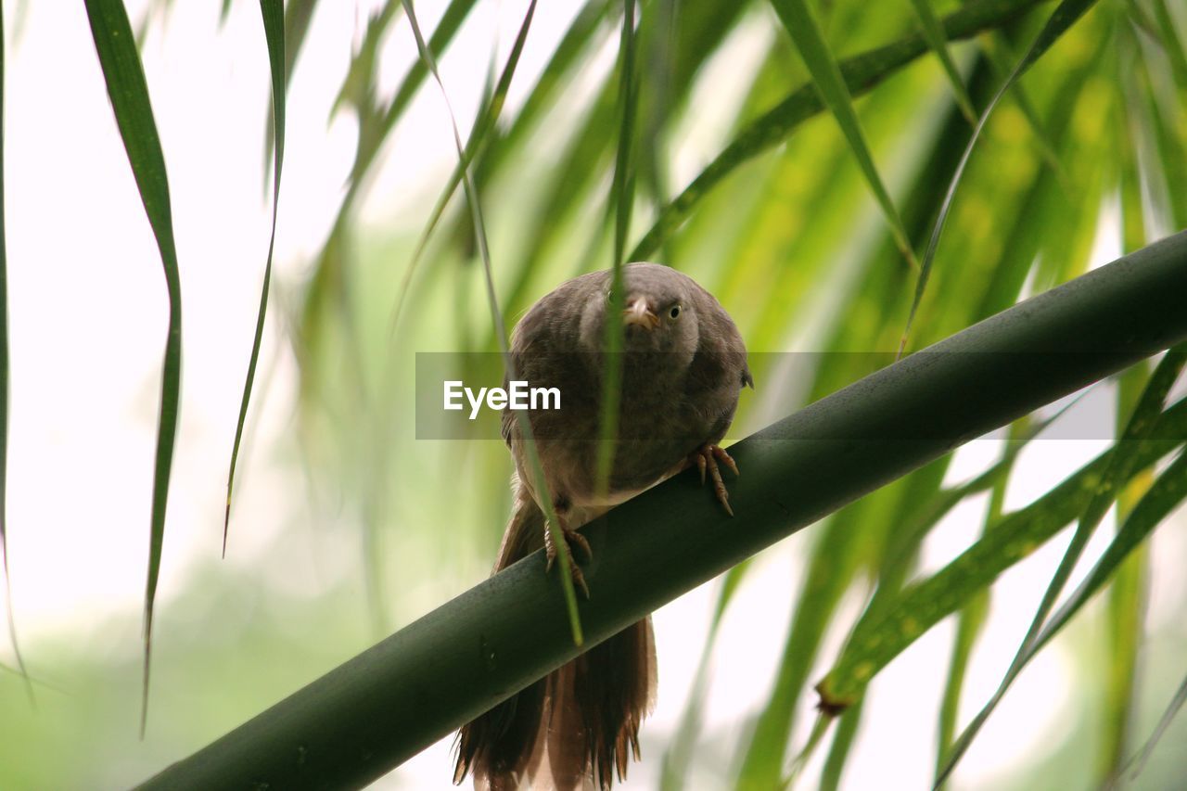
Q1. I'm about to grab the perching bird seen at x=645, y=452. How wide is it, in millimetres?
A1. 82

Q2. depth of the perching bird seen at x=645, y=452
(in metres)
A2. 0.645

